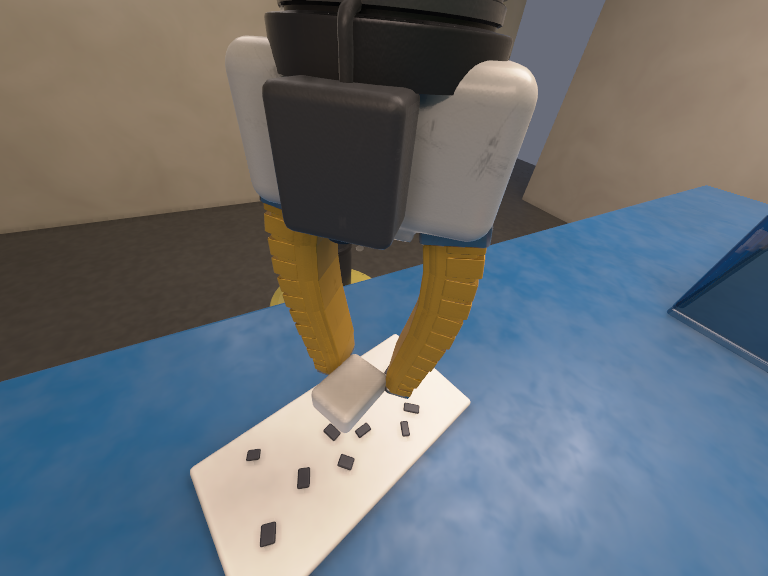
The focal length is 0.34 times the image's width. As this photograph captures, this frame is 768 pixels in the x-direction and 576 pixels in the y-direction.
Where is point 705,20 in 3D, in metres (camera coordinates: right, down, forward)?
(1.764, -1.468, 1.559)

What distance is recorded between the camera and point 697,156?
5.624ft

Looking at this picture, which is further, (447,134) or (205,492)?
(205,492)

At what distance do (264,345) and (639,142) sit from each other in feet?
8.764

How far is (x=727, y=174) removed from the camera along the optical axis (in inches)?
64.27

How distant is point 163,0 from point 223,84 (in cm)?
39.0

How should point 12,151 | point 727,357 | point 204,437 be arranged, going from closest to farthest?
1. point 204,437
2. point 727,357
3. point 12,151

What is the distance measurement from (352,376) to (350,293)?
0.843 feet

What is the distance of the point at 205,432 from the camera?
26.4cm

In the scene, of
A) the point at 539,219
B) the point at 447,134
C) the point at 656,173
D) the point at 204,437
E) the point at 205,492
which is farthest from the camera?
the point at 539,219

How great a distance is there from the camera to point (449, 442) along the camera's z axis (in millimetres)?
276

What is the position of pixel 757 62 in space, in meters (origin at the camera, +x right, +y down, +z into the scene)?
(1.910, -1.153, 1.453)

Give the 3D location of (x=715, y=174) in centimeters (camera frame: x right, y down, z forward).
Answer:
(195.1, -66.8, 167.1)

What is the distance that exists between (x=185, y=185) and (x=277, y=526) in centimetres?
233.7

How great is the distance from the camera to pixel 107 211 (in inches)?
72.10

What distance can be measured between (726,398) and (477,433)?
0.326m

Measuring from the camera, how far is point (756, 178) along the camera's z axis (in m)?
1.549

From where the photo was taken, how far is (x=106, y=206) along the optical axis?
1.814m

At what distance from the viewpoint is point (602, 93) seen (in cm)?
202.8

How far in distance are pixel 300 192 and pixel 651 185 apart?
2698 mm

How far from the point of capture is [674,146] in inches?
70.35

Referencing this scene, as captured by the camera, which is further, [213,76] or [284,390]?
[213,76]

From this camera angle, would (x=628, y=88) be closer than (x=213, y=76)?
No
